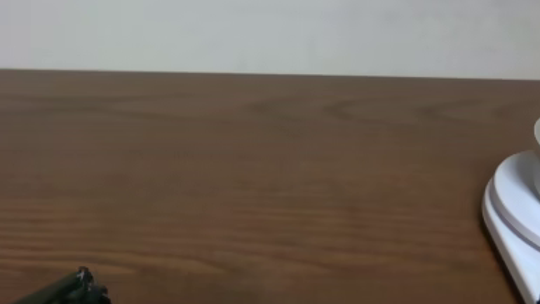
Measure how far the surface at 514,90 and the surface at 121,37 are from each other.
They're about 51.6 centimetres apart.

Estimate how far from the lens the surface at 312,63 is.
It's 60.4 centimetres away.

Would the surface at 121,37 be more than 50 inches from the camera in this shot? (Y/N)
N

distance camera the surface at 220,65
About 61.3 centimetres from the camera.

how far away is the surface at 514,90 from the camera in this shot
About 56.9 centimetres from the camera.

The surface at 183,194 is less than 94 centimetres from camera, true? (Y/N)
Y

